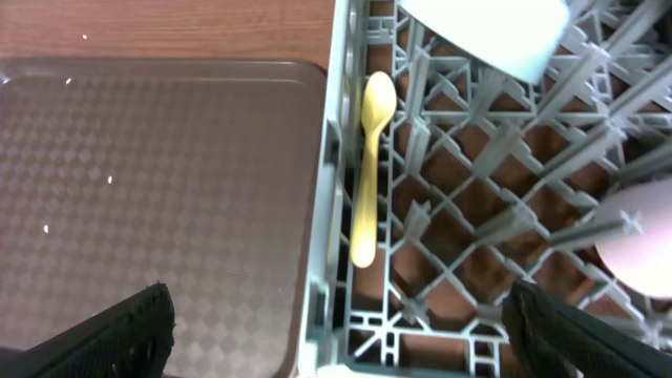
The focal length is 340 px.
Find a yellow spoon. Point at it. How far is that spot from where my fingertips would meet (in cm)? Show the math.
Where the fingertips would meet: at (331, 312), depth ≈ 9.5 cm
Yellow spoon: at (379, 106), depth ≈ 28.1 cm
Forward = object depth - fingertip depth = 28.1 - 9.5 = 18.6 cm
Right of the fingertips ≈ 3.9 cm
Down from the fingertips ≈ -10.1 cm
Straight-line distance = √(forward² + right² + down²) = √(18.6² + 3.9² + (-10.1)²) = 21.5 cm
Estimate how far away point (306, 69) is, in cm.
33.5
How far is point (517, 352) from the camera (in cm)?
8.5
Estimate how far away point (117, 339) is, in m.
0.074
